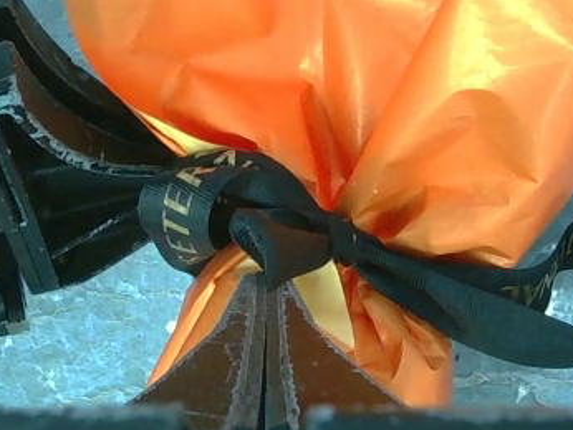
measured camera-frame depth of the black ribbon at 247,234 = 16.3 cm
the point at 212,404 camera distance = 7.8 cm
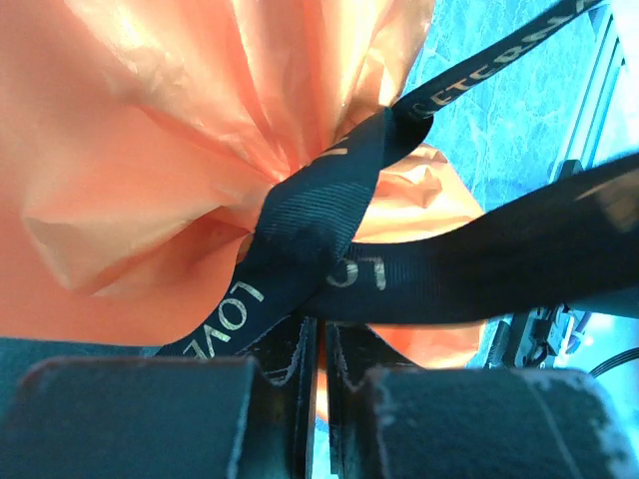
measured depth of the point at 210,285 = 9.5 cm
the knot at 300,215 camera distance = 9.1 cm
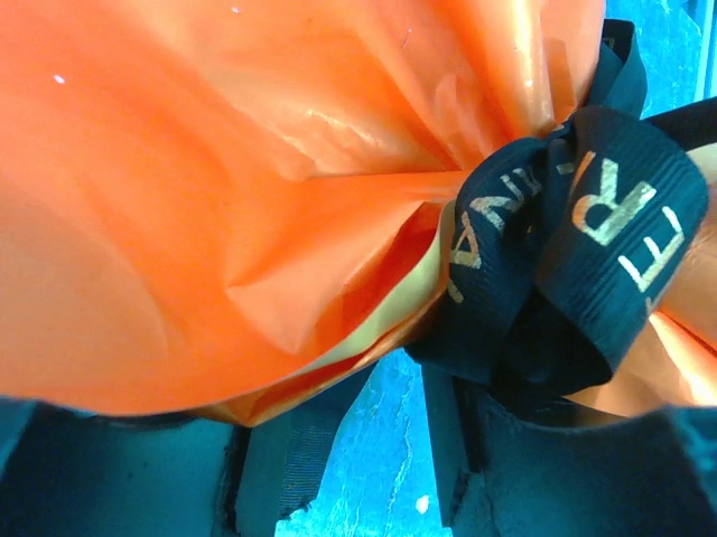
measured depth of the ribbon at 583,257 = 6.1 cm
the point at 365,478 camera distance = 18.5 cm
